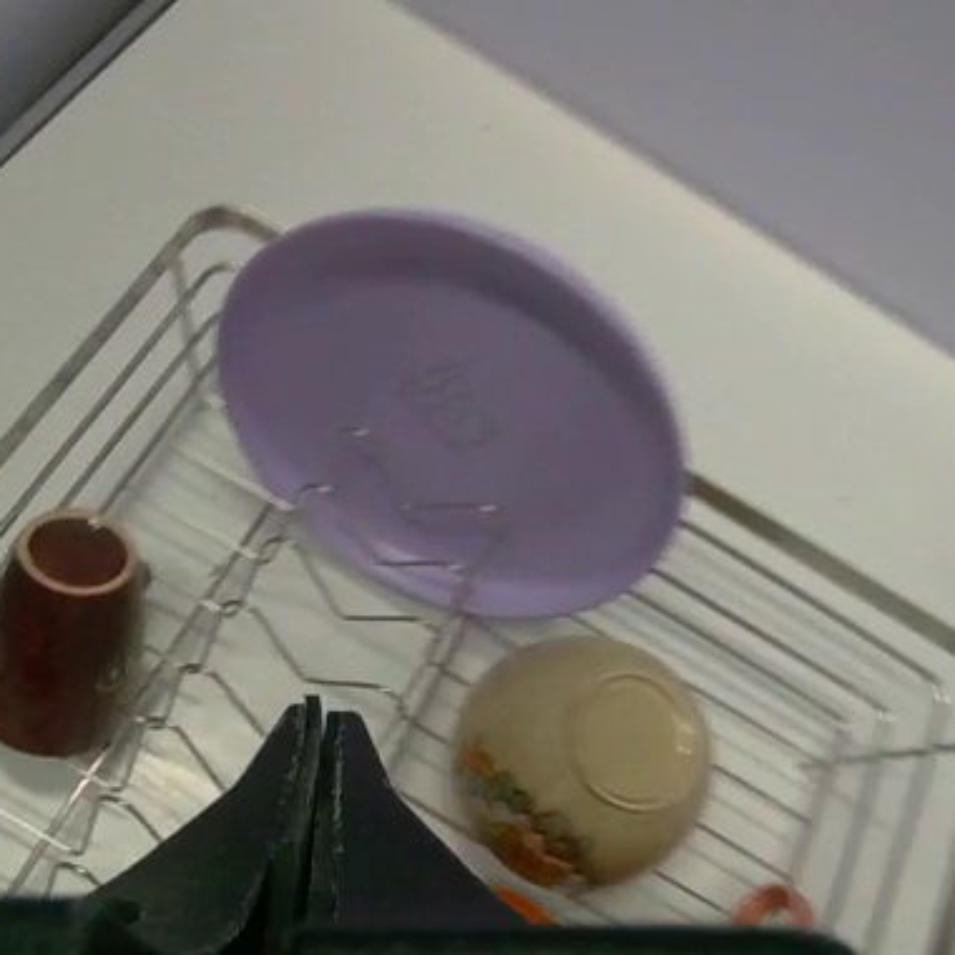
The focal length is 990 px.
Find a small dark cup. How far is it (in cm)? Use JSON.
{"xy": [59, 629], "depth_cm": 34.4}
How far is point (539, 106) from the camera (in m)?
0.619
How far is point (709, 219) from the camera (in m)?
0.619
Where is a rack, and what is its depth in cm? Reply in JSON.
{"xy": [858, 717], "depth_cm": 52.2}
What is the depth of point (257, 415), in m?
0.432
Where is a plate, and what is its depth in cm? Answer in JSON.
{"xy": [461, 420], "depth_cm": 40.4}
